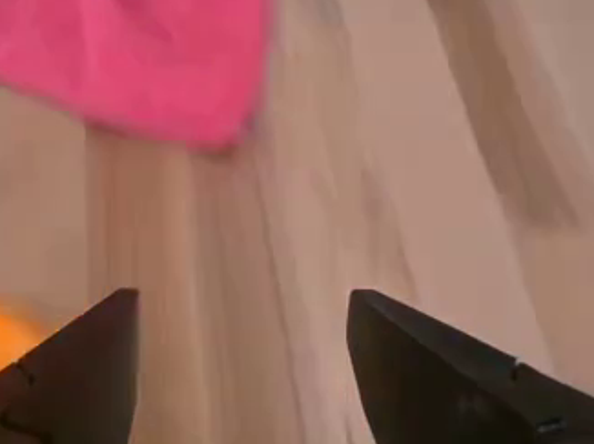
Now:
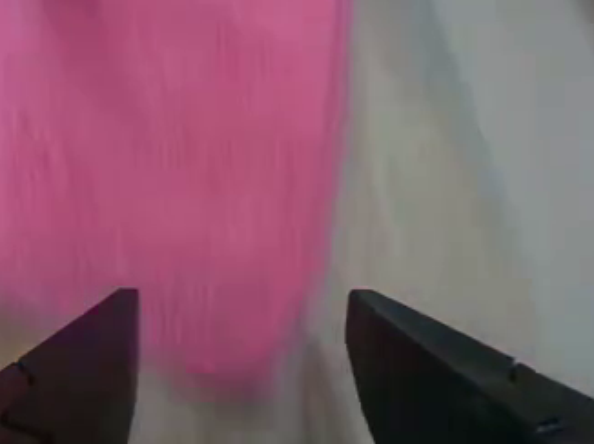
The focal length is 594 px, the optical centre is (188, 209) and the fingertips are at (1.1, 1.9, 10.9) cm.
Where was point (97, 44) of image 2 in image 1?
out of view
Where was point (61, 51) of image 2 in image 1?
[118, 1]
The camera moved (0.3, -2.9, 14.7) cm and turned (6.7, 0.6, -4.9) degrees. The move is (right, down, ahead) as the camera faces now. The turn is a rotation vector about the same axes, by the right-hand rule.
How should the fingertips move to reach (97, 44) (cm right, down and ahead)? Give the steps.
Match in image 1: out of view, so can't triangulate
Depth ≈ 15.9 cm
Right of the camera = (x - centre x) * depth / focal length = (97 - 188) * 15.9 / 594 = -2.4 cm
Down from the camera = (y - centre y) * depth / focal length = (44 - 209) * 15.9 / 594 = -4.4 cm
From the fingertips = (right, down, depth) - fingertips = (-2.4, -4.4, 15.9) - (1.1, 1.9, 10.9) = (-3.5, -6.3, 5.0) cm
Between the fingers? no
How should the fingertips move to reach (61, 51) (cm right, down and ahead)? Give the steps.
Match in image 1: (118, 1)
Lens distortion: small
With the camera's turn undone = (118, 1) rotated by (-6.7, -0.6, 4.9) degrees = (129, 71)
Disparity in x = 129 - 61 = 68 px
Pixels from centre = 129 - 188 = -59 px
Depth = (focal length * move right - pixels from centre * move ahead) / disparity = (594 * 0.3 - (-59) * 14.7) / 68 = (178.2 - (-867.3)) / 68 = 1045.5 / 68 = 15.4 cm
Right of the camera = (x - centre x) * depth / focal length = (61 - 188) * 15.4 / 594 = -3.3 cm
Down from the camera = (y - centre y) * depth / focal length = (51 - 209) * 15.4 / 594 = -4.1 cm
From the fingertips = (right, down, depth) - fingertips = (-3.3, -4.1, 15.4) - (1.1, 1.9, 10.9) = (-4.4, -6.0, 4.5) cm
Between the fingers? no
